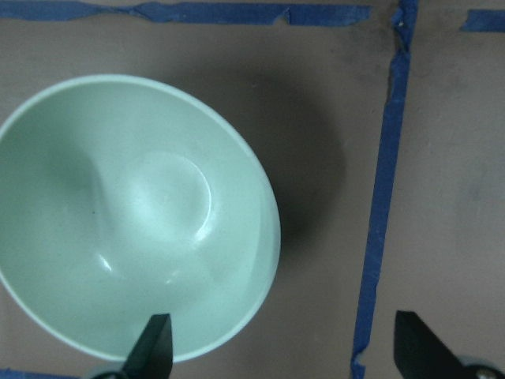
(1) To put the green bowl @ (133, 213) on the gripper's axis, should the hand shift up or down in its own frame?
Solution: Up.
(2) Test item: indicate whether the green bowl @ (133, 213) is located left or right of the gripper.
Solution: Left.
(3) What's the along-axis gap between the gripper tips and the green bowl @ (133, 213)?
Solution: 5.2 cm.
